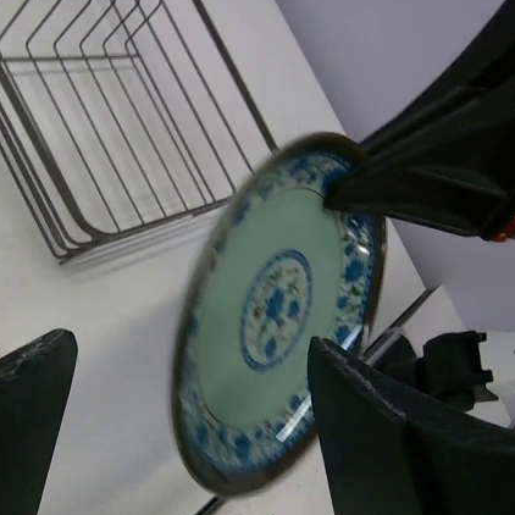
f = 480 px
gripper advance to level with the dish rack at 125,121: 39.2 cm
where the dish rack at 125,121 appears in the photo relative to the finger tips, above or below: Above
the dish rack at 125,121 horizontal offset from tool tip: Left 8.7 cm
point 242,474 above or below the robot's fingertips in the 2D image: Below
